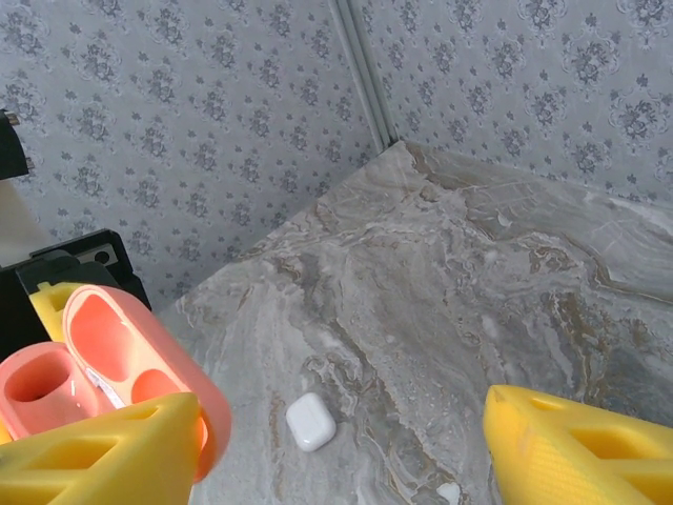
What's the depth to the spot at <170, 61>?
Approx. 625 mm.
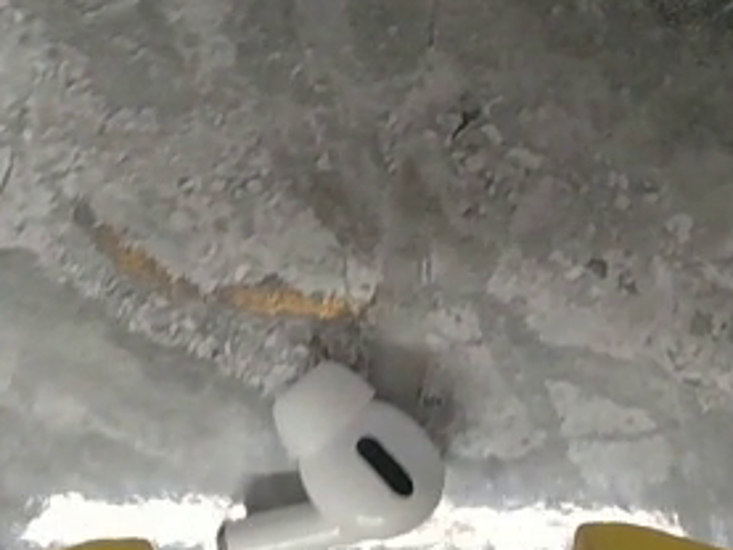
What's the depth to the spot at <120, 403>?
Approx. 138 mm.
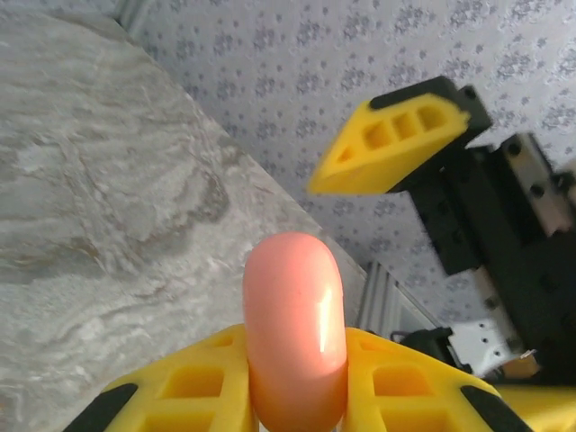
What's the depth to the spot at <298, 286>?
Approx. 63 mm.
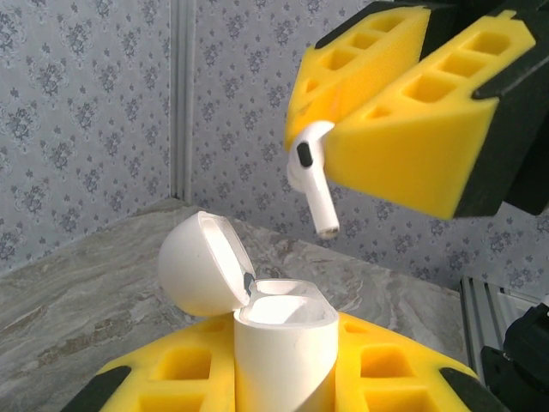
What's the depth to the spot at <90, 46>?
Approx. 597 mm.
